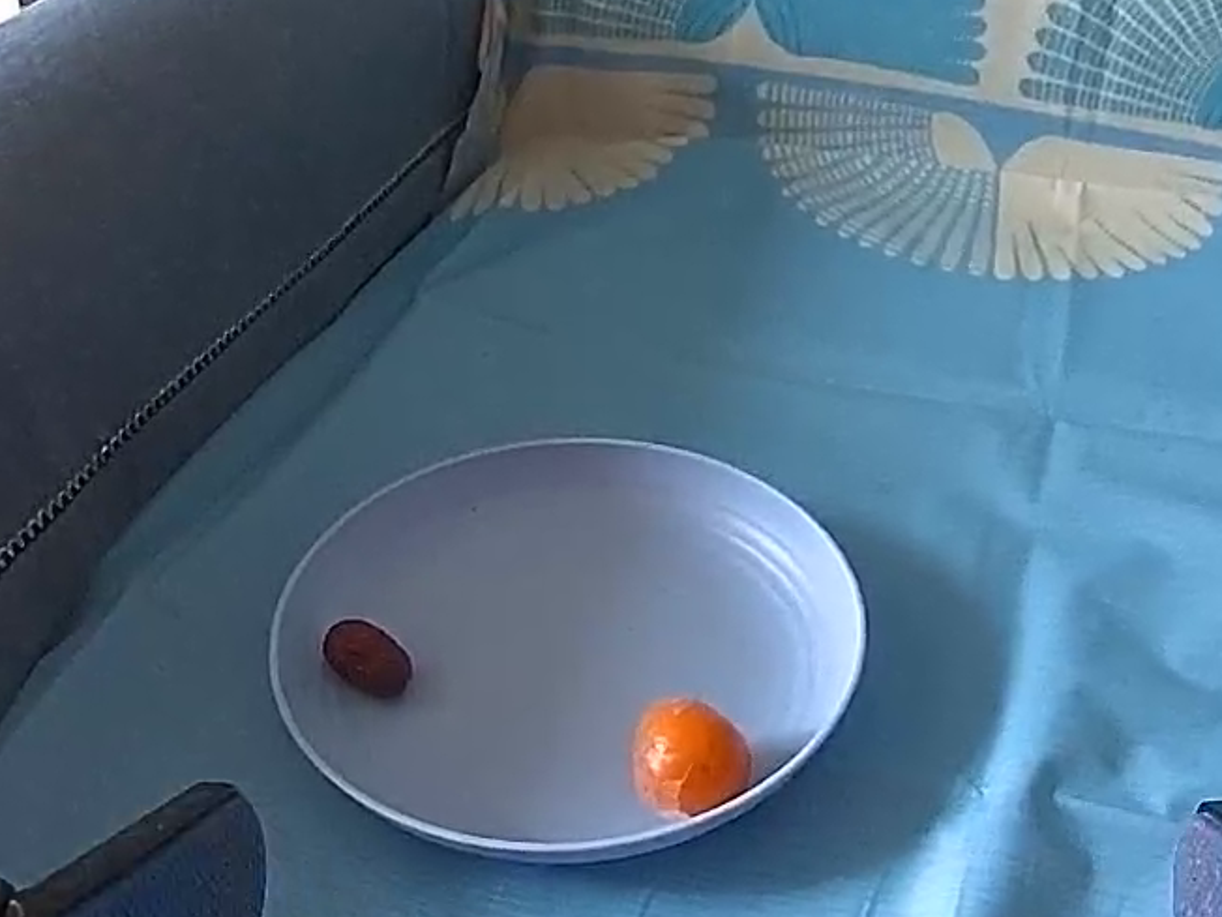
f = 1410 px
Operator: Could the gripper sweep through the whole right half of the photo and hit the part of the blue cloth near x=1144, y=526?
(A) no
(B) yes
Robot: B
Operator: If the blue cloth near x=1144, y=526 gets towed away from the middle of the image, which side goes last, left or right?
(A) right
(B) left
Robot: B
